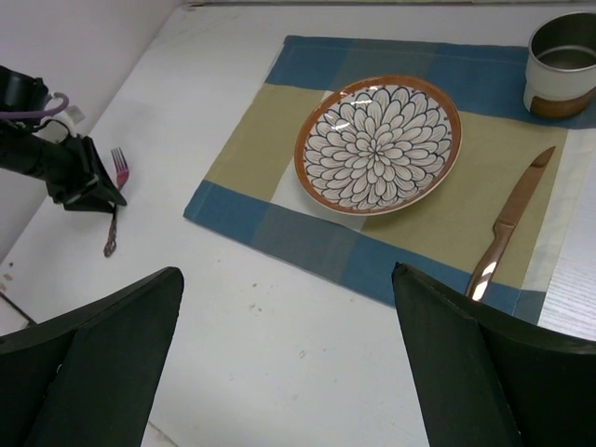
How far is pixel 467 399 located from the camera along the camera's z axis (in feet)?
0.28

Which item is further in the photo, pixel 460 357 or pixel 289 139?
pixel 289 139

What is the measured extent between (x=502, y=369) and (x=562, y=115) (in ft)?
1.46

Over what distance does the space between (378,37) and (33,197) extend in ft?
2.33

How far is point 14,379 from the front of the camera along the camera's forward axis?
0.206ft

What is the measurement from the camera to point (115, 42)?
2.504 ft

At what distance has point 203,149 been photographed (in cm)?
60.7

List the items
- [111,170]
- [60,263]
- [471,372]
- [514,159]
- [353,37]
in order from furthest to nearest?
[111,170] → [60,263] → [353,37] → [514,159] → [471,372]

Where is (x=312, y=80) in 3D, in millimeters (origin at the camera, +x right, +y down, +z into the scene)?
(20, -228, 574)

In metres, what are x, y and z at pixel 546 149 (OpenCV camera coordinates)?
(0.273, -0.085, 0.403)

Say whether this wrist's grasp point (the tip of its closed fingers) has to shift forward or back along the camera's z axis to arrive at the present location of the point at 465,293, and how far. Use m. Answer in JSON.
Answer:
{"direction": "forward", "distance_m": 0.226}

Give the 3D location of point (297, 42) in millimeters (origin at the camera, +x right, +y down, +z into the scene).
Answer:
(-4, -314, 626)

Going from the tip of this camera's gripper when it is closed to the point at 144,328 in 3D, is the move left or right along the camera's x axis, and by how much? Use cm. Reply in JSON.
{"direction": "left", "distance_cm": 4.3}

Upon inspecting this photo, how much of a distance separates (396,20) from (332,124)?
0.707 ft

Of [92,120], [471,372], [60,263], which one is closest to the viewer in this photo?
[471,372]

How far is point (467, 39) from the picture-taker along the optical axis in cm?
50.3

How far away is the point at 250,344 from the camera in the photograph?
0.44 metres

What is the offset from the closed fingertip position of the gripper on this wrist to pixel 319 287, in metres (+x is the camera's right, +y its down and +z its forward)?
(0.029, 0.054, 0.289)

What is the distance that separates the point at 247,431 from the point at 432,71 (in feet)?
1.67

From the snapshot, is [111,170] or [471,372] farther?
[111,170]

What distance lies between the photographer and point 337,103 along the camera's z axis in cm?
50.4

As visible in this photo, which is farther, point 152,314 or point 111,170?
point 111,170

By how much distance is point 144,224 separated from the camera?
0.59 metres

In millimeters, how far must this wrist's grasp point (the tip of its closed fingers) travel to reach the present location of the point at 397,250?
292

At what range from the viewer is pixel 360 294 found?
417 mm

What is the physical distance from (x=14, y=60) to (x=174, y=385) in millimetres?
625

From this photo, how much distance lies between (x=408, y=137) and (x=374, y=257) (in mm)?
163
